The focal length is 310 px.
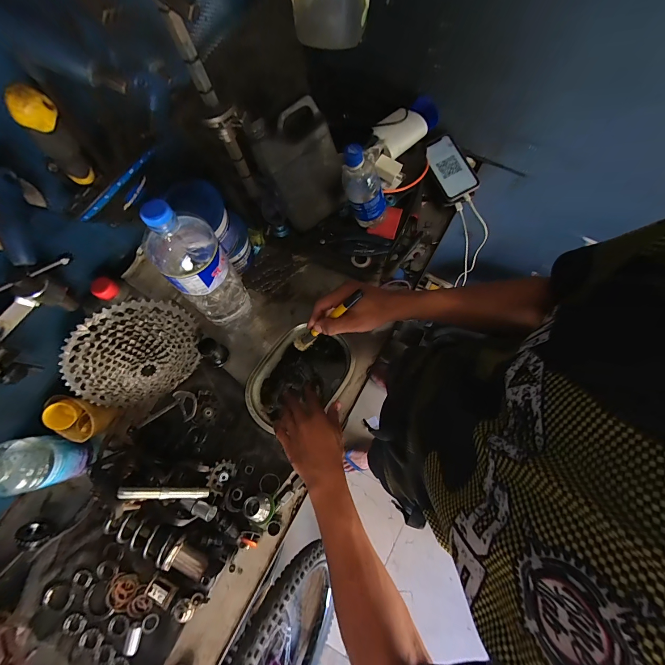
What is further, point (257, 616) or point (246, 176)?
point (257, 616)

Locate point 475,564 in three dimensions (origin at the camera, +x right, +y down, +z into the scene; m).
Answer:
(0.109, 0.177, 0.236)

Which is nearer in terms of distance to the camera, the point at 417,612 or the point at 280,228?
the point at 280,228

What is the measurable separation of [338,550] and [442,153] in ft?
2.553

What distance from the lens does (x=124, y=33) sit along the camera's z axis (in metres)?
0.339

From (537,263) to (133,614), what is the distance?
1.188m

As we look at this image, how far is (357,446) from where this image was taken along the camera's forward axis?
1333mm

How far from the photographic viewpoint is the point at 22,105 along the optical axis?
23.1 centimetres

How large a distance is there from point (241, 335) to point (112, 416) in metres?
0.249

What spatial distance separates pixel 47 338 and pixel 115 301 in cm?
9.3

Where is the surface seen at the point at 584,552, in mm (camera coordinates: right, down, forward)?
(141, 123, 172)

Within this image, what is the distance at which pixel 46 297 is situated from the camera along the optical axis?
372 millimetres

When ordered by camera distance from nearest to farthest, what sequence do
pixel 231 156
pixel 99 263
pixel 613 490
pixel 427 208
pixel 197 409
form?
pixel 613 490
pixel 99 263
pixel 231 156
pixel 197 409
pixel 427 208

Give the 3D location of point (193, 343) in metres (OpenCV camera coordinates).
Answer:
(-0.248, 0.019, 0.550)

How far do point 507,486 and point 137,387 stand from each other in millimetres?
532

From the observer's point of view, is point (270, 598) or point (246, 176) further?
point (270, 598)

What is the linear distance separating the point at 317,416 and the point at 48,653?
532 mm

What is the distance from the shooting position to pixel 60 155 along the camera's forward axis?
11.16 inches

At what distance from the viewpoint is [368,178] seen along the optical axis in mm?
523

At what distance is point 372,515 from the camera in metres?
1.270

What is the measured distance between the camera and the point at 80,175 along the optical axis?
0.321m

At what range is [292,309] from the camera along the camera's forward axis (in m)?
0.636

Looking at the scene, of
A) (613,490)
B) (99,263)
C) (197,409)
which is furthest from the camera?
(197,409)
